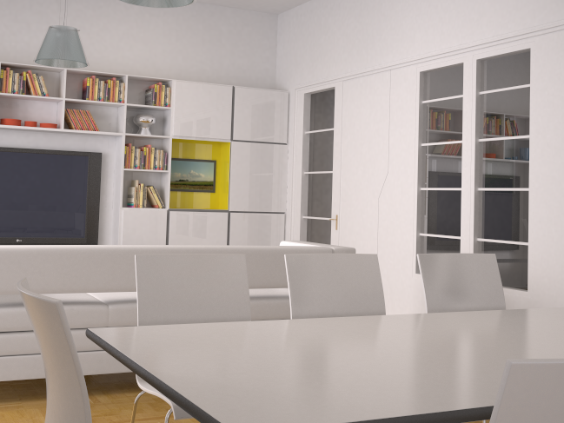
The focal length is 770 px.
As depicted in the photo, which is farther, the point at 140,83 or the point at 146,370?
the point at 140,83

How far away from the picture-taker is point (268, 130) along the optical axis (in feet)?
30.1

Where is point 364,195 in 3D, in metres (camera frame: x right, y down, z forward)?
(0.83, -0.16, 7.81)

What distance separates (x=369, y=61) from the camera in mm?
7754

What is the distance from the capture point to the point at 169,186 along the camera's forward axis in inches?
340

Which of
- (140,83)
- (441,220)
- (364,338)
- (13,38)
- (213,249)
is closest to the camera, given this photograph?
(364,338)

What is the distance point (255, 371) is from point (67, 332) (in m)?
0.52

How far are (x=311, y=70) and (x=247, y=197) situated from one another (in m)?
1.66

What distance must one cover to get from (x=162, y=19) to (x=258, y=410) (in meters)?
7.88

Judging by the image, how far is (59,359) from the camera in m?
1.77

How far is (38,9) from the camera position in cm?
827

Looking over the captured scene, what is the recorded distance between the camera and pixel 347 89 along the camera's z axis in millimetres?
8125

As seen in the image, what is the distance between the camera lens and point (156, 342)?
7.64 ft

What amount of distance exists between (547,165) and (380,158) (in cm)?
215

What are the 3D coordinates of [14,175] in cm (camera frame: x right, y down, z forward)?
(-282, -38, 806)

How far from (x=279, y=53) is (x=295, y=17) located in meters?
0.54

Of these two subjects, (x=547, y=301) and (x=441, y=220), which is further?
(x=441, y=220)

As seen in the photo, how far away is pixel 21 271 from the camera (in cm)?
426

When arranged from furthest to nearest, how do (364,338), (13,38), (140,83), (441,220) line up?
1. (140,83)
2. (13,38)
3. (441,220)
4. (364,338)

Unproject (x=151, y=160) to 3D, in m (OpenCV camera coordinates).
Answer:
(-1.46, -0.58, 8.61)

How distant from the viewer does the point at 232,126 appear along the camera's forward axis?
8.97 m

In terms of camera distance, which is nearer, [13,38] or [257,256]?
[257,256]

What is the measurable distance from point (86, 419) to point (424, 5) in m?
6.01
